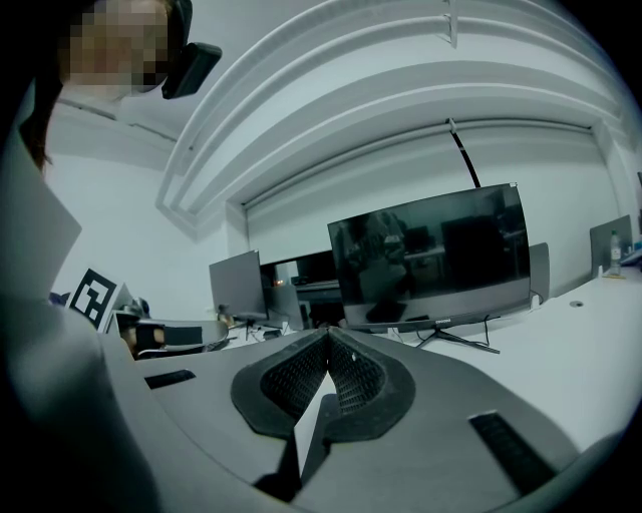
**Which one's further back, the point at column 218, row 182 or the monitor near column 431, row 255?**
As for the point at column 218, row 182 and the monitor near column 431, row 255, the farther away is the point at column 218, row 182.

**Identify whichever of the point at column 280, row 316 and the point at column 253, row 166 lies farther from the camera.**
Looking at the point at column 280, row 316 and the point at column 253, row 166, the one further back is the point at column 253, row 166.

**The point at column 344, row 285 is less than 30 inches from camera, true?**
yes

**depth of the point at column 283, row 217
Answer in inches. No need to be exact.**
The point at column 283, row 217 has a depth from the camera of 42 inches.

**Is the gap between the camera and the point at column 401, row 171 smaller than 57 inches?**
yes

